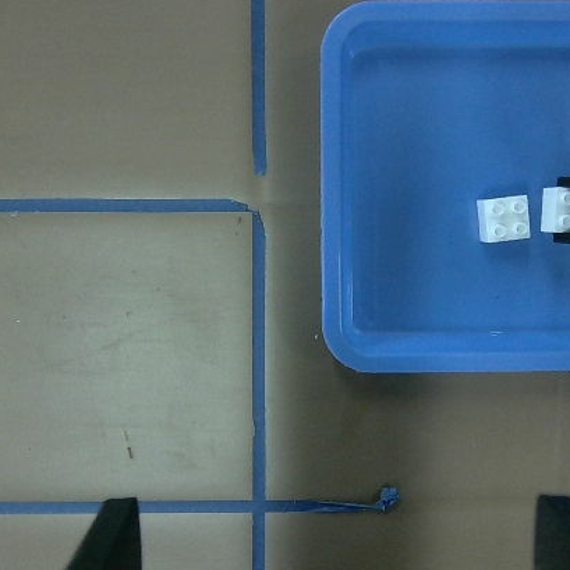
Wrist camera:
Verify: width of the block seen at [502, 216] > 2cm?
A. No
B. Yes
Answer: B. Yes
